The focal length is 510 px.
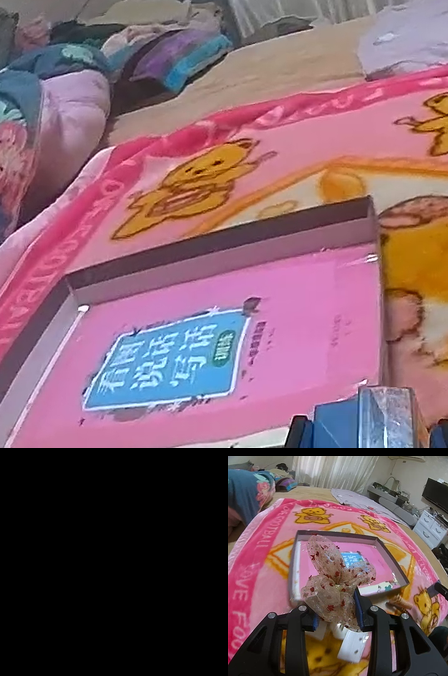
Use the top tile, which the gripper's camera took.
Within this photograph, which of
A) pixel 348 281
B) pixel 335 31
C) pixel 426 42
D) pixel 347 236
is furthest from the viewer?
pixel 335 31

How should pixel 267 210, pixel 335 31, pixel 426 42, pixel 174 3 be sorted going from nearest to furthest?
pixel 267 210, pixel 426 42, pixel 335 31, pixel 174 3

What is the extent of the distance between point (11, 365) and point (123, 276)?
0.436 feet

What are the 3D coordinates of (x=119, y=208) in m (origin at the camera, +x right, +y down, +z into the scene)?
(-0.147, -0.024, 0.706)

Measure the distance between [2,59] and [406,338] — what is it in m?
2.156

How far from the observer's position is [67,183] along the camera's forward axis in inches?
38.07

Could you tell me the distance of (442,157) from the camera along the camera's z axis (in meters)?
0.475

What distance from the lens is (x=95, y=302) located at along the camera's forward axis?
0.487 metres

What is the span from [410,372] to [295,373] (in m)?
0.068

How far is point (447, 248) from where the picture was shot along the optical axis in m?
0.345

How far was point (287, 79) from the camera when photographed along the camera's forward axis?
1075 mm

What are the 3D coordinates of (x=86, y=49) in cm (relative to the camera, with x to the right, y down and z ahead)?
(-39.1, -46.8, 129.4)

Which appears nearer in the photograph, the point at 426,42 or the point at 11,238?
the point at 11,238

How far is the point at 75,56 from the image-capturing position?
124.1 cm

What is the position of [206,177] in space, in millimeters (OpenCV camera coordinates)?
(-25, -60, 669)

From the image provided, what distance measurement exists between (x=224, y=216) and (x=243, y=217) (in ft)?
0.087

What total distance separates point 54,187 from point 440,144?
0.674 meters

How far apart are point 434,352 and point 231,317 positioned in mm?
153

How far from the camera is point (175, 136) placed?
2.671ft

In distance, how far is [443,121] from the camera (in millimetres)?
558

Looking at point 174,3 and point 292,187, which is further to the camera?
point 174,3

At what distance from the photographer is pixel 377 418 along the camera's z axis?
3.90 inches

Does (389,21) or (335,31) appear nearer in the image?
(389,21)
